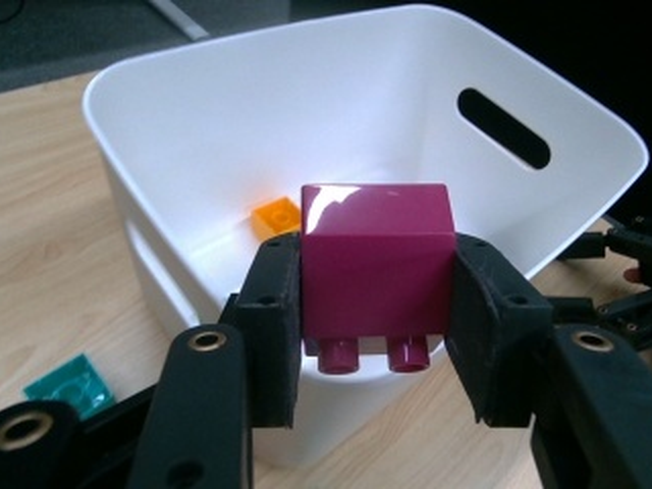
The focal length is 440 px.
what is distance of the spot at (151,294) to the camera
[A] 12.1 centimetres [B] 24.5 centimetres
[B] 24.5 centimetres
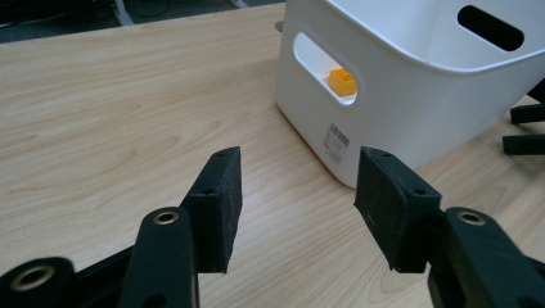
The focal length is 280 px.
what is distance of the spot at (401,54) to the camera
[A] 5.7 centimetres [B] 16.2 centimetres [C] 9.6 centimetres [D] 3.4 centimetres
[B] 16.2 centimetres
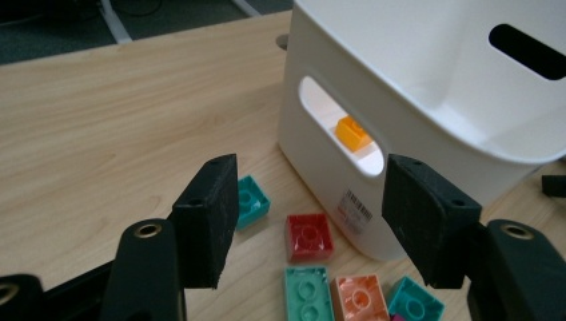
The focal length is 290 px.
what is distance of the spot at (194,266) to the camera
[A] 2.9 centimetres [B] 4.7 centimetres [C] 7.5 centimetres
[C] 7.5 centimetres
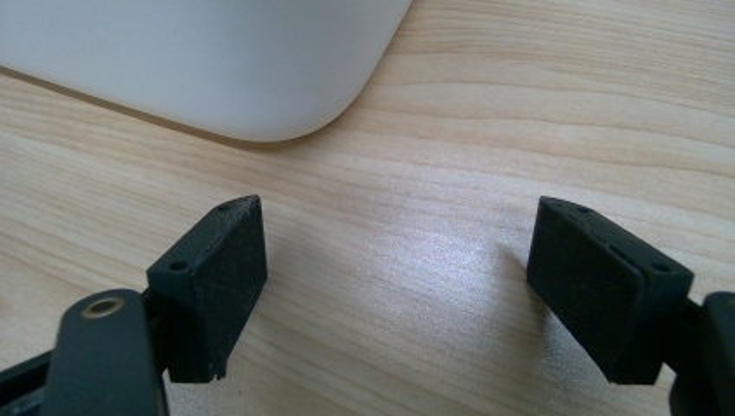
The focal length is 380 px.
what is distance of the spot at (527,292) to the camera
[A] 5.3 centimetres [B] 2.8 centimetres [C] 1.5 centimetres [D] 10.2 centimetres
[D] 10.2 centimetres
